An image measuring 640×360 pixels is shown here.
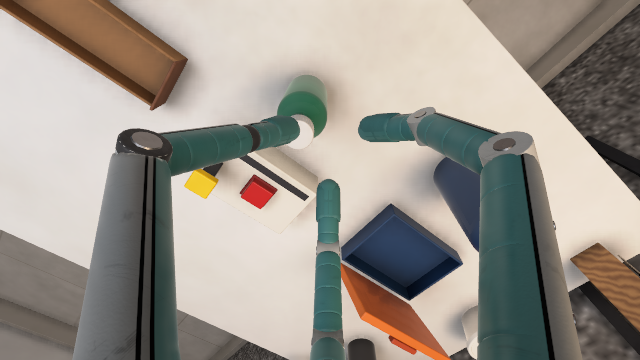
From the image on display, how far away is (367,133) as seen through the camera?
16.0 cm

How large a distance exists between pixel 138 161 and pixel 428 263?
521 millimetres

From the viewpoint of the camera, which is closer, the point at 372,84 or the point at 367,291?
the point at 372,84

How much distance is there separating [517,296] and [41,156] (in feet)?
1.922

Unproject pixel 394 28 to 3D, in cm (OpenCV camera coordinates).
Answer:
(8.6, -17.4, 33.9)

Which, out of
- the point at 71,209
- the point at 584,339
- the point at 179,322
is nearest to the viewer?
the point at 71,209

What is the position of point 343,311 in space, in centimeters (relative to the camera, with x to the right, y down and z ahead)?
(4.7, 26.4, 59.3)

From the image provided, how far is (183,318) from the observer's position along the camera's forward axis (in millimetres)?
1774

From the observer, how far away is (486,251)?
2.55 inches

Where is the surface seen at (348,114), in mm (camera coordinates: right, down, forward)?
(38, -87, 391)

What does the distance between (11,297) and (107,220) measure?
2.488m

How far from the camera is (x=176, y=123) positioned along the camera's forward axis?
15.85 inches

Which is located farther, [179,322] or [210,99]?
[179,322]

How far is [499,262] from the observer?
0.059 metres

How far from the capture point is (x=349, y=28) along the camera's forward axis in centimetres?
34.0

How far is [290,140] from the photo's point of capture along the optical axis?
0.163 m

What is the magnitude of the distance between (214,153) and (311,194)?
29.0 centimetres

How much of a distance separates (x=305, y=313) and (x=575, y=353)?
0.609 meters

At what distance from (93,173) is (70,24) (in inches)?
8.11

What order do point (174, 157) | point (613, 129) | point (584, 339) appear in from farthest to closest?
point (613, 129), point (584, 339), point (174, 157)

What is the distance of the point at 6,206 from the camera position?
0.480 metres

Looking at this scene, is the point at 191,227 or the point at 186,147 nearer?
the point at 186,147

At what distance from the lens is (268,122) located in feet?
0.485
